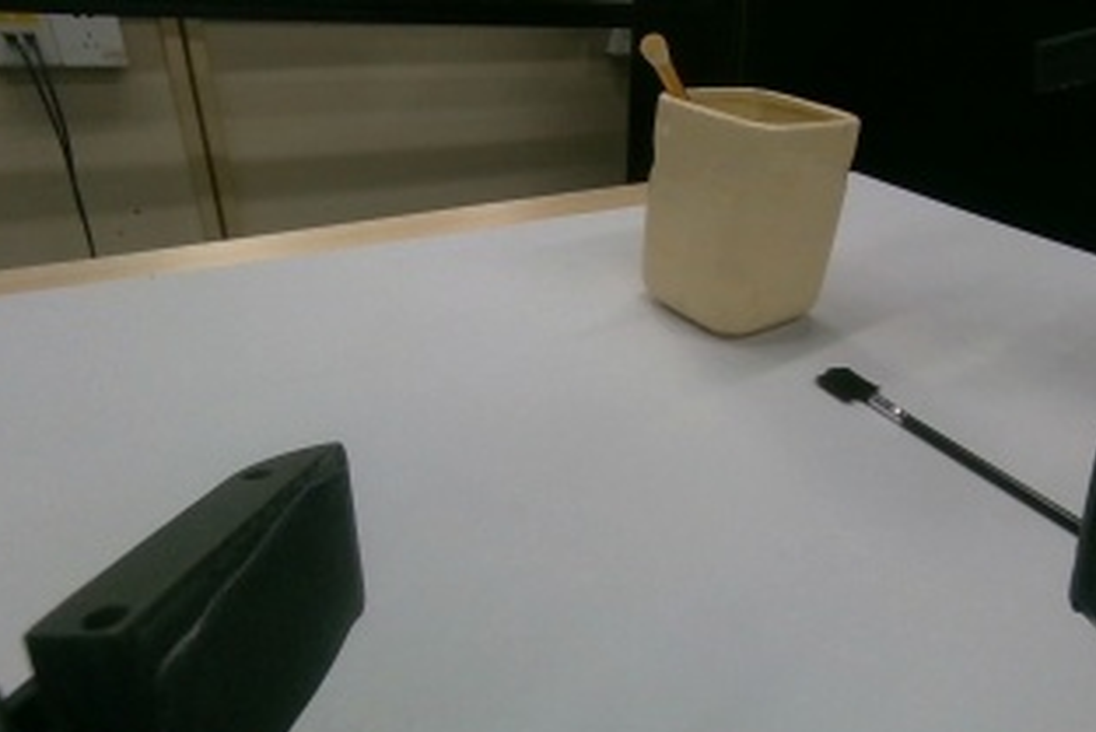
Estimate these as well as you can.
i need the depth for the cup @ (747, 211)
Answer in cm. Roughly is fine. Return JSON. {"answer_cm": 36}
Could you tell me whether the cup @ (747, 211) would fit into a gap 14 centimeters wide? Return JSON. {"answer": true}
